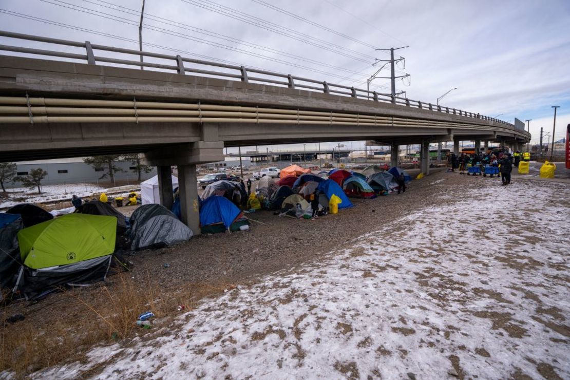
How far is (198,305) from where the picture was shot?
4734 mm

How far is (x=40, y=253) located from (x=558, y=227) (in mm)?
14002

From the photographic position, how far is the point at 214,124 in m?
9.81

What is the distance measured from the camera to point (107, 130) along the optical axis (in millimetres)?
7711

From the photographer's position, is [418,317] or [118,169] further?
[118,169]

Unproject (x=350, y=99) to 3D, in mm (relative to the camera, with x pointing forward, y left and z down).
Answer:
(14367, -3621, -4984)

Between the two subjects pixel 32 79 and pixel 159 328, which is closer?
pixel 159 328

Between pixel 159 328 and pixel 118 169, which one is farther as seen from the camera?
pixel 118 169

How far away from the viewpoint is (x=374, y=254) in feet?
20.7

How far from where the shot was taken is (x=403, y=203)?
49.9 feet

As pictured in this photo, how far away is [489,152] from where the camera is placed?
30.5 metres

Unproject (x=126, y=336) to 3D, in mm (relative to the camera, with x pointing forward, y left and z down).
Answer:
(3979, 2426, 2237)

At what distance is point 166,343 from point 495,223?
30.9 ft

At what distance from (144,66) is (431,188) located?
738 inches

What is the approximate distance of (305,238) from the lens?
394 inches

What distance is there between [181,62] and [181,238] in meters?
6.53

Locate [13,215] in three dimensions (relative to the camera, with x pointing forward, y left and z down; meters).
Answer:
(8.93, 9.33, 0.89)

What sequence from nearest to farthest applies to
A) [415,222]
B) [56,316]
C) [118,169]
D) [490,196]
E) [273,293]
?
[273,293] → [56,316] → [415,222] → [490,196] → [118,169]

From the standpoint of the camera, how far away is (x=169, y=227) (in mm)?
10359

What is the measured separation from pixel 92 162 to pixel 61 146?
37536mm

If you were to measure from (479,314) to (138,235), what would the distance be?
33.9ft

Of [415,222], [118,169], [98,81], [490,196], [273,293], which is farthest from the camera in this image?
[118,169]

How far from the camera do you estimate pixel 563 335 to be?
3320 millimetres
